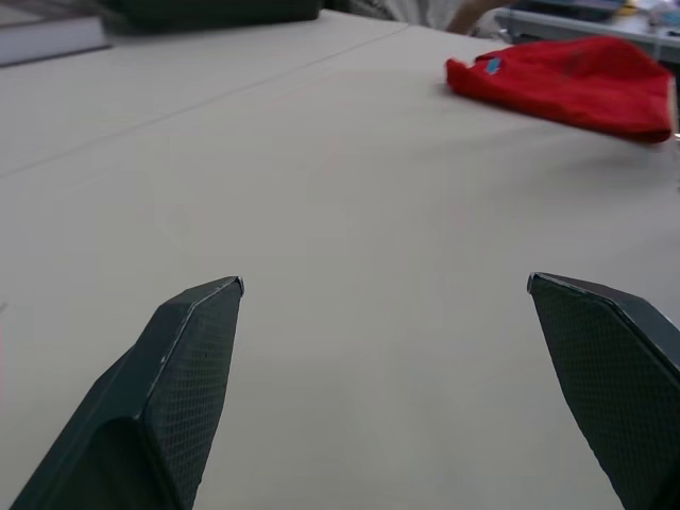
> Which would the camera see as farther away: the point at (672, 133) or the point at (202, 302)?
point at (672, 133)
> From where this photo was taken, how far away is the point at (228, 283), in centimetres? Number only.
9.4
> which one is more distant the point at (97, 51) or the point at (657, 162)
point at (97, 51)
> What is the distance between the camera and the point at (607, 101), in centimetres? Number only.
40.3
